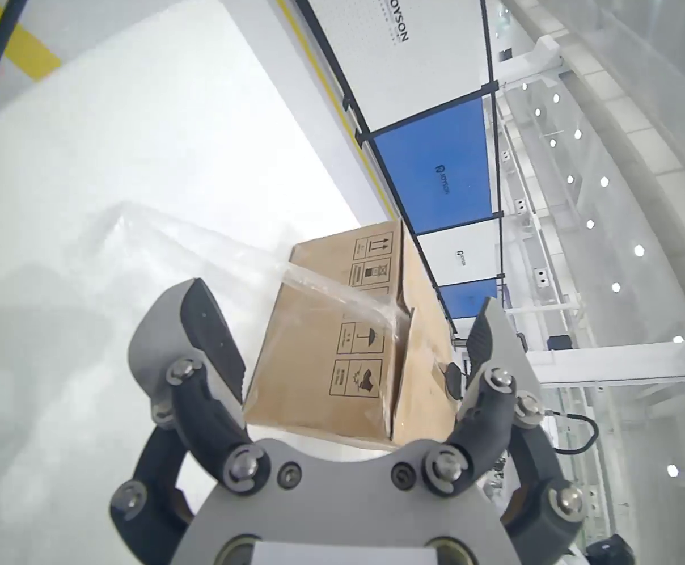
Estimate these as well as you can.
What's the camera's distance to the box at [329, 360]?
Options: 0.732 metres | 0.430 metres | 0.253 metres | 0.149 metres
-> 0.253 metres
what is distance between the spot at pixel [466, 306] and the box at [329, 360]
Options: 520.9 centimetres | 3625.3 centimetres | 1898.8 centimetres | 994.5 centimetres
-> 520.9 centimetres
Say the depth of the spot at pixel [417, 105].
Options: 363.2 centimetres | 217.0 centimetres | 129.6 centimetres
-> 217.0 centimetres
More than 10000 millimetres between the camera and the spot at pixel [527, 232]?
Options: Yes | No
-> No
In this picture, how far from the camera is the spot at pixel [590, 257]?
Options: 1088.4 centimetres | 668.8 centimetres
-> 668.8 centimetres
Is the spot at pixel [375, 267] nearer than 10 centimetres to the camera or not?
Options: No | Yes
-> No
